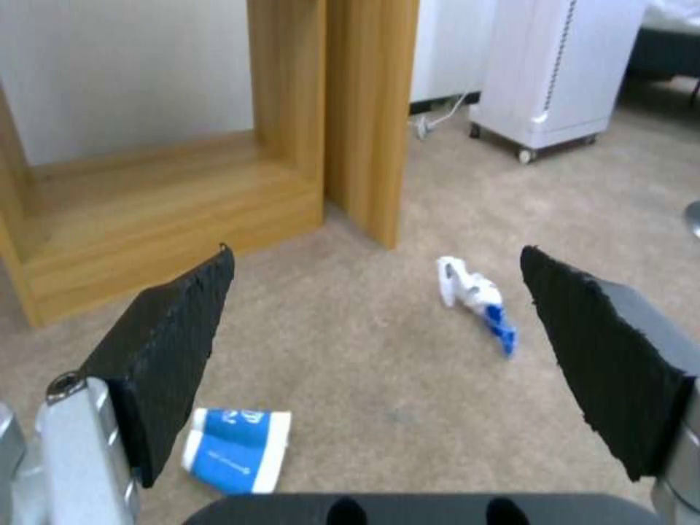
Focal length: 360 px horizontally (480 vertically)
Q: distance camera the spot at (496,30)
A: about 123.0 cm
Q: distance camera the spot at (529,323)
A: about 66.0 cm
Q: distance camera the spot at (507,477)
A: about 45.1 cm
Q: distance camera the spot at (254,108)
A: about 98.8 cm
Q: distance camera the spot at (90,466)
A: about 6.0 cm
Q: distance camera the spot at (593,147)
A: about 143.3 cm
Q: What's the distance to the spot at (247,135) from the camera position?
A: about 98.4 cm
